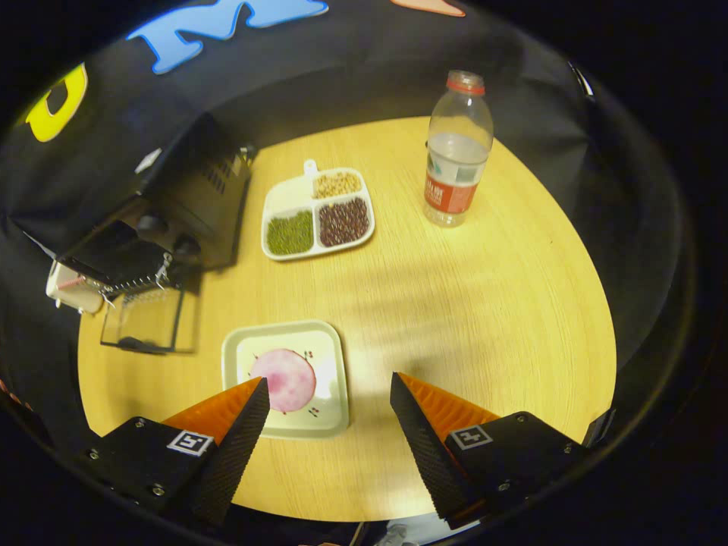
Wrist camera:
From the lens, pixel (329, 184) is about 0.329 meters away.
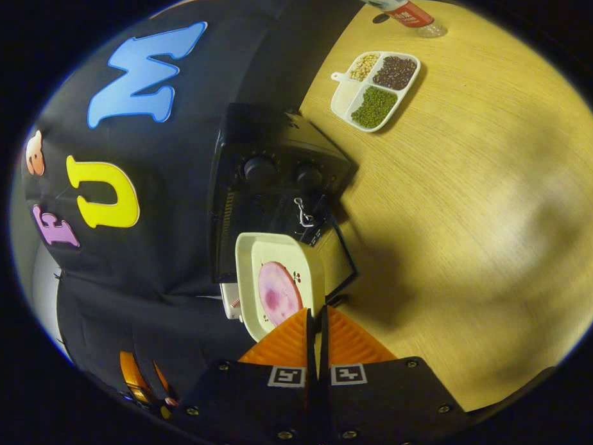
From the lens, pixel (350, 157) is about 0.290 meters away.
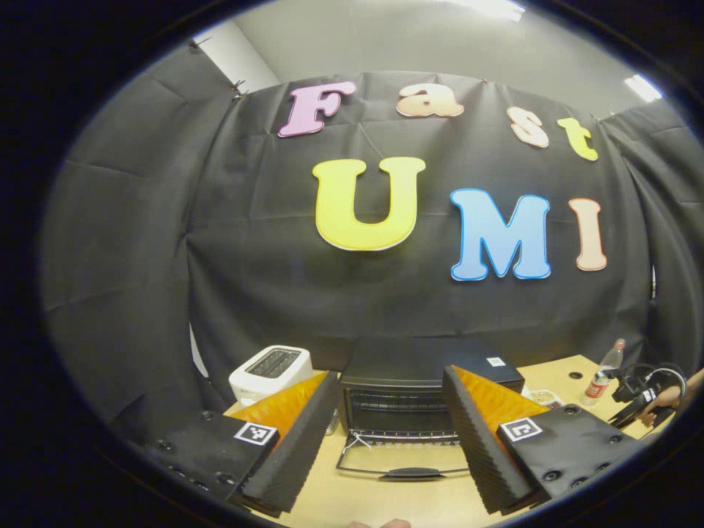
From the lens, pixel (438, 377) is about 0.346 meters away.
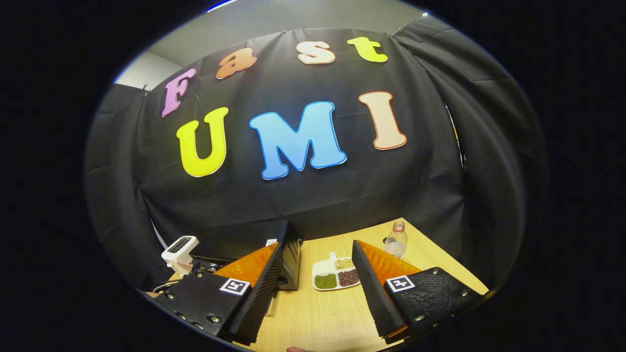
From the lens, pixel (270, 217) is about 0.636 meters away.
